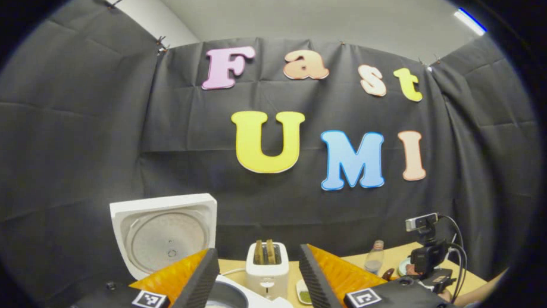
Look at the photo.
Query: Next: pixel x=130, y=192 or pixel x=365, y=230, which is closer to the camera?
Result: Pixel x=130, y=192
Query: I'd like the distance from the camera to pixel x=240, y=92. Give it in cm.
Result: 93.5 cm
Query: Pixel x=378, y=86 is less than 56 cm from camera, true?
Result: No
Query: Tell me the distance from the viewpoint to pixel x=377, y=84. Give it in cm.
Result: 94.6 cm
Query: Pixel x=291, y=25 is how far from the camera? Give it in cm.
Result: 187.4 cm
Query: what depth is pixel x=232, y=83 at
Give it in cm.
Result: 93.9 cm
